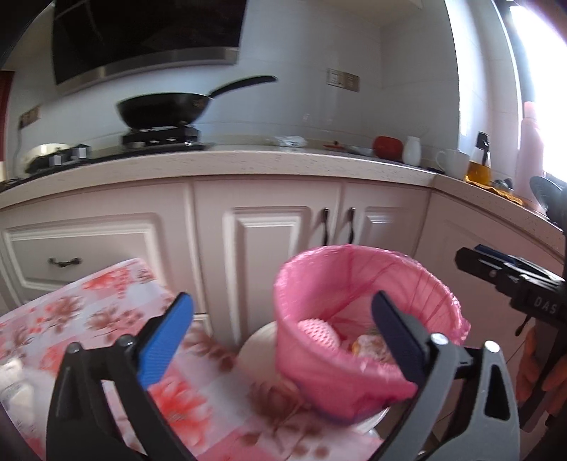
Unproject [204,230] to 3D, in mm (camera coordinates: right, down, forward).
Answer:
(-149, -6, 398)

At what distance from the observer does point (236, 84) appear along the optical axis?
43.4cm

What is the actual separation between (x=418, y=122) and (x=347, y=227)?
0.663 meters

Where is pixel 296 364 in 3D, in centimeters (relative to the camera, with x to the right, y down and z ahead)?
(1.2, 11.7, 17.0)

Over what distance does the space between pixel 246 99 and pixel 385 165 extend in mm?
674

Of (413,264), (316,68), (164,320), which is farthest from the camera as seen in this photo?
(316,68)

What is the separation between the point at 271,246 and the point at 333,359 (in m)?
0.318

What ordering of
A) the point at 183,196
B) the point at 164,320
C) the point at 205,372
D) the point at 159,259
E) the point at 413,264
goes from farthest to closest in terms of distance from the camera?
the point at 159,259, the point at 183,196, the point at 413,264, the point at 205,372, the point at 164,320

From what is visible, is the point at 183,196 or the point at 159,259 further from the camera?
the point at 159,259

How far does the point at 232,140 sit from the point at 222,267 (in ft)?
2.011

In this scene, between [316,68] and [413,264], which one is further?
[316,68]

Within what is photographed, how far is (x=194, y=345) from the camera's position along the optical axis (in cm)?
22.1

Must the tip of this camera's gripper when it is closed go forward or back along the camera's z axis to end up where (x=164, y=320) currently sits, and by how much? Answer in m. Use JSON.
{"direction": "back", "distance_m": 0.049}

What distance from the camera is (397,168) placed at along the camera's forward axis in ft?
1.366

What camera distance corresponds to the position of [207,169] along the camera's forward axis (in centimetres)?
32.8

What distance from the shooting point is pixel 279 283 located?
0.237 metres

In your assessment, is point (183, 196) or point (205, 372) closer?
point (205, 372)

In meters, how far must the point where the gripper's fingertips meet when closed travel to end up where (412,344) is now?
0.082

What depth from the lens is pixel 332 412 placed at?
148 millimetres

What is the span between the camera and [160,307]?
0.877 ft

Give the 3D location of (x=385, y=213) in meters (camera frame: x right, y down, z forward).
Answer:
(0.252, -0.049, 0.494)

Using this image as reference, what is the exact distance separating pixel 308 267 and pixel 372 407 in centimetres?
20.9

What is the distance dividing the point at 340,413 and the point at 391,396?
50mm

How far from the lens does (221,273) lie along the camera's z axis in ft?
1.469

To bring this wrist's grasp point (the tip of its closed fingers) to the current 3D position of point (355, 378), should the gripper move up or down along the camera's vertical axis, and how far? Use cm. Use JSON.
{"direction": "down", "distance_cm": 7.7}

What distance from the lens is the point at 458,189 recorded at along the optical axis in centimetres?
39.1

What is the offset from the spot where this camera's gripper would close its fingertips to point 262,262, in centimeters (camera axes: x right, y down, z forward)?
(-4.3, 2.7, 32.9)
